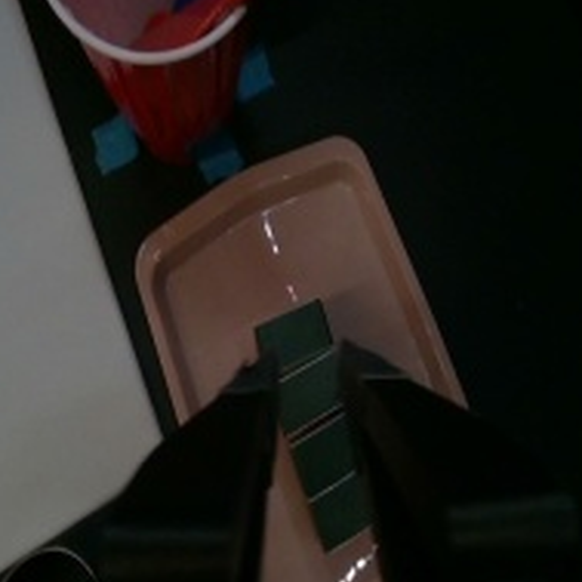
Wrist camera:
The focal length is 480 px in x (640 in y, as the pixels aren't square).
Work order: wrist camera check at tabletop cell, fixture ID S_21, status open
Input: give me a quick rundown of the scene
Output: Dim view down past two dark gripper fingers onto a pinkish tray with a row of dark green square pieces in it. A red cup with blue tape around its base is at the top left, on a black surface. There's a flat white surface along the left side.
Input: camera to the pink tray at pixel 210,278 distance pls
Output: 29.3 centimeters
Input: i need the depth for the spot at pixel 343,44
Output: 32.8 centimeters
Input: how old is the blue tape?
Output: Can't tell from a photo.
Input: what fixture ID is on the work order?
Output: The fixture ID is S_21.
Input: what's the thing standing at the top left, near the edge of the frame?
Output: It's a red cup with a white rim and some red and blue stuff inside.
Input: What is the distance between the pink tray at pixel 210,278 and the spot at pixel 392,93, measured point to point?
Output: 15.4 centimeters
